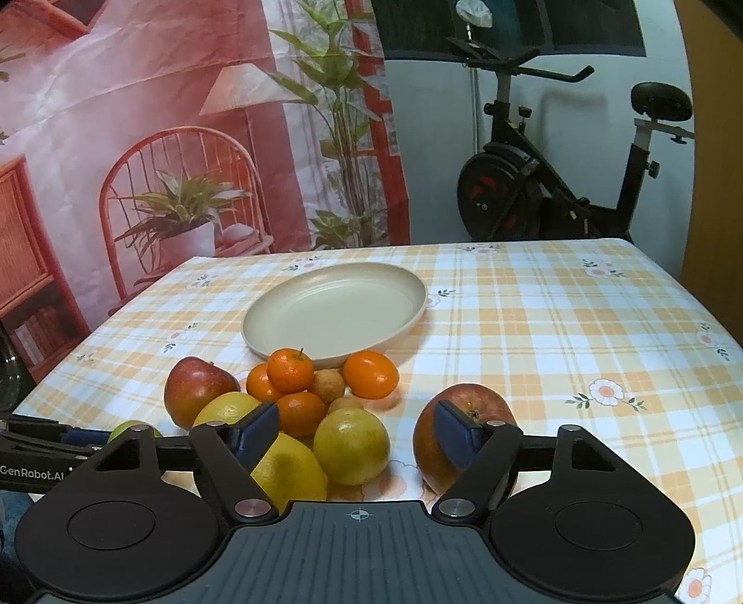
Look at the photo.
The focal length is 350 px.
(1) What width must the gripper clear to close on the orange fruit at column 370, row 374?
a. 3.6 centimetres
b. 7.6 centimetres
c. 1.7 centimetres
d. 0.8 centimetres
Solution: a
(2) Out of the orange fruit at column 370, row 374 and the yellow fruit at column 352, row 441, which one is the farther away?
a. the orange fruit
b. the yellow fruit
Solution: a
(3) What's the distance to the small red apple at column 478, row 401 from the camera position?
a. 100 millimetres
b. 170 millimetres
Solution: b
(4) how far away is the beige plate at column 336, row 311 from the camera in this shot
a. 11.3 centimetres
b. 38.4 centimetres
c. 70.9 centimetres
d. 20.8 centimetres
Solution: b
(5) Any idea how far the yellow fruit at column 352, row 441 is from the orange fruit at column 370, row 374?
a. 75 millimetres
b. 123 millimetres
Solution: a
